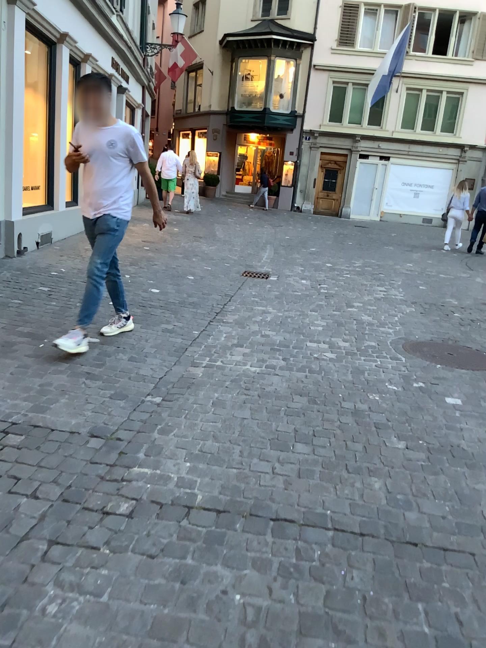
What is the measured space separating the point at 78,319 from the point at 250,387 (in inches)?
49.5

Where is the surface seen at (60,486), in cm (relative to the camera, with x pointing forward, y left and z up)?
(210, 71, -66)

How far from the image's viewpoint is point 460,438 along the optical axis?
2.80m

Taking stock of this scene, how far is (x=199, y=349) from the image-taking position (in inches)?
153

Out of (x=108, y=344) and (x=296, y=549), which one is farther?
(x=108, y=344)

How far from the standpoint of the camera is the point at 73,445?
7.87 ft

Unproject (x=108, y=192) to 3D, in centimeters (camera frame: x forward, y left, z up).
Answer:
(345, 86, 80)

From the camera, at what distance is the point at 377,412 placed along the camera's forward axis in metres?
3.03

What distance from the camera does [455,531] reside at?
2.02 metres

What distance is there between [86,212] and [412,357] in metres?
2.58

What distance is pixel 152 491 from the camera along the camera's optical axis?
2119mm

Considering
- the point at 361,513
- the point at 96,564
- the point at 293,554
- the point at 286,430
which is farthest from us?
the point at 286,430

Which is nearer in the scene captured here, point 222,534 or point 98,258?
point 222,534

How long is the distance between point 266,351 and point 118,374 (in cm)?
115

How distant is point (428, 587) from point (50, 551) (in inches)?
48.1

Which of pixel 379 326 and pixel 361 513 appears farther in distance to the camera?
pixel 379 326

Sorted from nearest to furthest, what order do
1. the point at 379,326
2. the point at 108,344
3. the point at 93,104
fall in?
the point at 93,104, the point at 108,344, the point at 379,326

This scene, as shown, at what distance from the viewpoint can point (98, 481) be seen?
216 centimetres

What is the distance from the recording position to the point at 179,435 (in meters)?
2.60

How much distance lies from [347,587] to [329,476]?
2.17ft

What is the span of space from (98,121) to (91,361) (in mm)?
1512

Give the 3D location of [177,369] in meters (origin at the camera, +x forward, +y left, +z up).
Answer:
(3.46, 0.42, -0.34)

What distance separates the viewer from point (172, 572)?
5.56ft
